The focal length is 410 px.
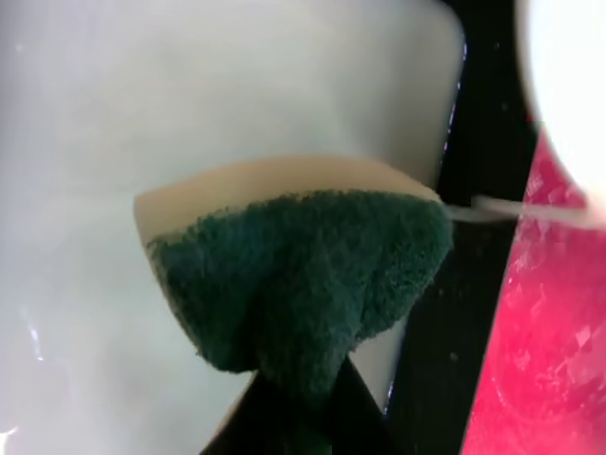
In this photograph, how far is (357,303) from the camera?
0.263ft

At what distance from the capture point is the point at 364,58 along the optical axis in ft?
0.506

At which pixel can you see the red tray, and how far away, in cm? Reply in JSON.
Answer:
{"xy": [587, 354], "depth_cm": 25.1}

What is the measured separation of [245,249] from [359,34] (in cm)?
11.5

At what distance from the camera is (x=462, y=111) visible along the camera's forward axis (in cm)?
16.9

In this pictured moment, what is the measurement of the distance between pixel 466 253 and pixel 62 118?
145mm

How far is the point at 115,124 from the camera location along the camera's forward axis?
0.407 ft

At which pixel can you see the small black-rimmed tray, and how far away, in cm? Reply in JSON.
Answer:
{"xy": [96, 152], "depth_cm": 12.3}

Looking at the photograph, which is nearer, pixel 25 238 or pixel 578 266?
pixel 25 238

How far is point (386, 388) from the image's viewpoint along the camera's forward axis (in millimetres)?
182

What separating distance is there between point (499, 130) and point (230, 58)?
0.335ft

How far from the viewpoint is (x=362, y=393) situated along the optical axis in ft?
0.239

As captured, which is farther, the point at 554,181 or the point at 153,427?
the point at 554,181

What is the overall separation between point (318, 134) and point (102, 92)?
0.072 m

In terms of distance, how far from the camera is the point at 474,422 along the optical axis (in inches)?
8.44

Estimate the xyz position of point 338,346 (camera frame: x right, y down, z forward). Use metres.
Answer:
(0.007, 0.022, 0.076)

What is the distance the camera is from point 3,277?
118 mm

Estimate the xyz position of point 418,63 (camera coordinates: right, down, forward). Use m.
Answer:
(0.047, -0.066, 0.164)

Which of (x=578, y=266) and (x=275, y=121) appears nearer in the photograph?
(x=275, y=121)
